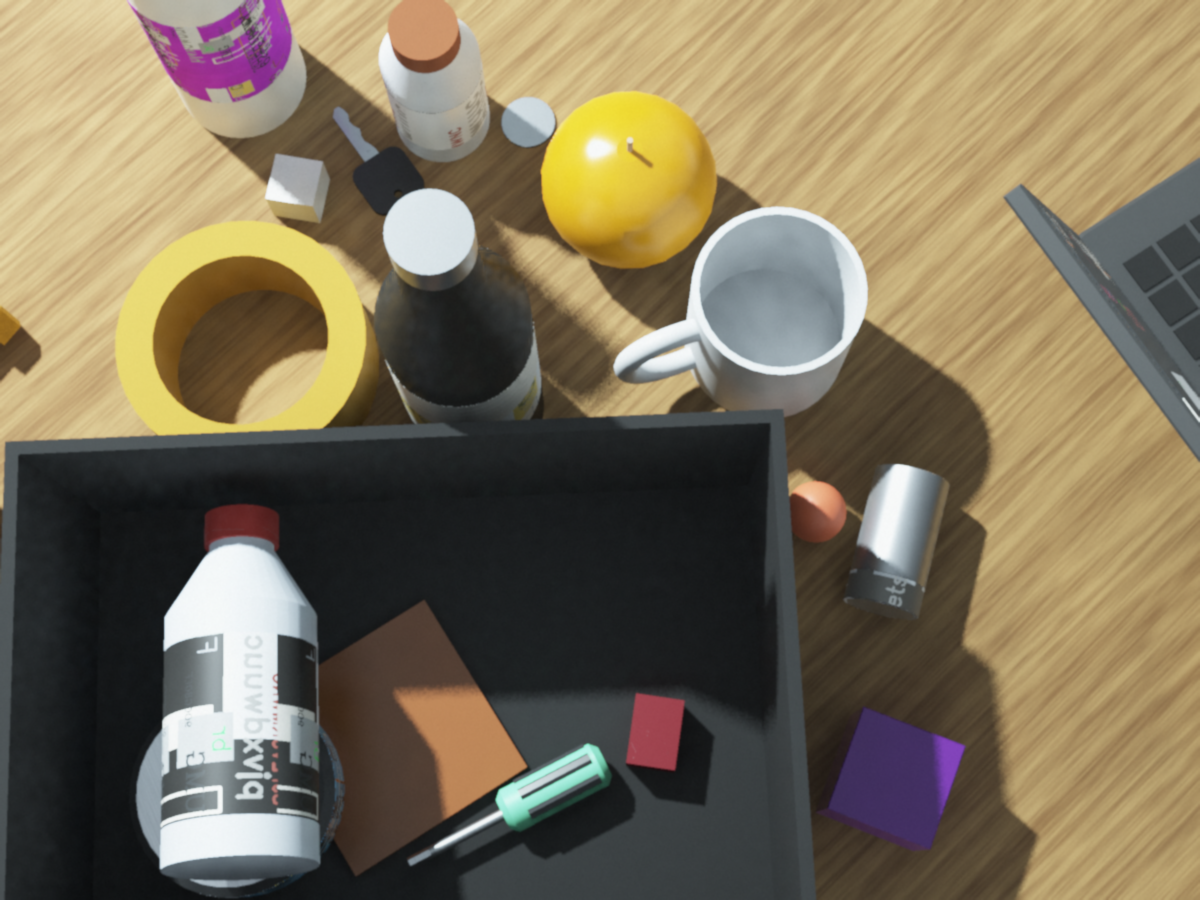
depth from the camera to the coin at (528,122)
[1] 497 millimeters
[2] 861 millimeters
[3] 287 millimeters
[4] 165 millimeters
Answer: [2]
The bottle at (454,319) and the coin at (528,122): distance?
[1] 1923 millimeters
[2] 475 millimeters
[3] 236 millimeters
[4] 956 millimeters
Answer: [3]
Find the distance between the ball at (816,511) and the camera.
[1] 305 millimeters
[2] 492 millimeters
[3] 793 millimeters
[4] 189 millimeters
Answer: [3]
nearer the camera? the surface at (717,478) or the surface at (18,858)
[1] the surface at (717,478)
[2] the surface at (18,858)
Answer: [2]
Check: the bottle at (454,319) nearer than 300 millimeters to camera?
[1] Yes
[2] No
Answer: [2]
